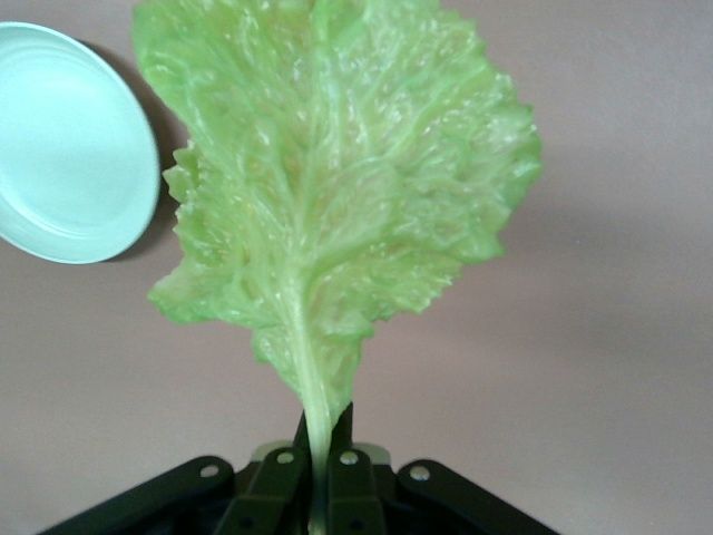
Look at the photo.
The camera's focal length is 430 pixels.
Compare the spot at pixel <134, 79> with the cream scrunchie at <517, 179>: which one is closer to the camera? cream scrunchie not found
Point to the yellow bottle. no yellow bottle visible
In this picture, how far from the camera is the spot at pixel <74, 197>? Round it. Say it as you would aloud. sixteen inches
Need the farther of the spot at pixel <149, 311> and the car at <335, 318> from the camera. no car in this image
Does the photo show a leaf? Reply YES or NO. YES
